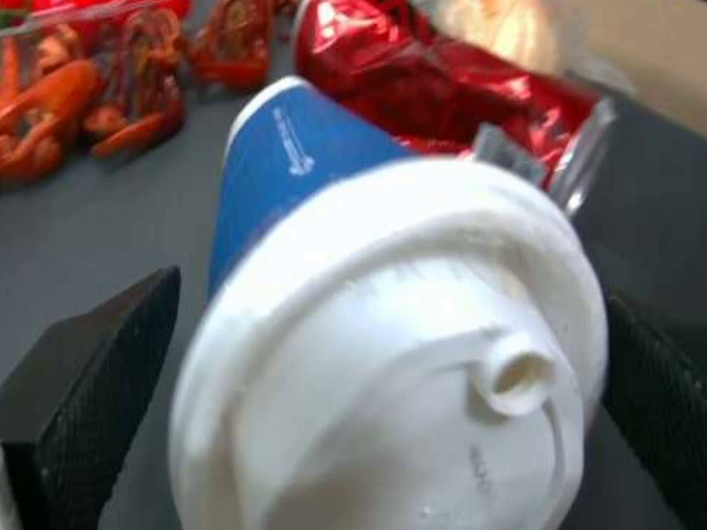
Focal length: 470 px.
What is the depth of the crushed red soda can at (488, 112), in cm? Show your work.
True span ≈ 14.8 cm
Edges: (298, 11), (597, 170)
Apparent span = sqrt((597 - 298)^2 + (170 - 11)^2) = 339 px
Depth = focal length * true span / apparent span = 470 * 14.8 / 339 = 20.5 cm
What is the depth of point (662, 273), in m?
0.231
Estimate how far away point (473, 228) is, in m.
0.090
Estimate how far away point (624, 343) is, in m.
0.097
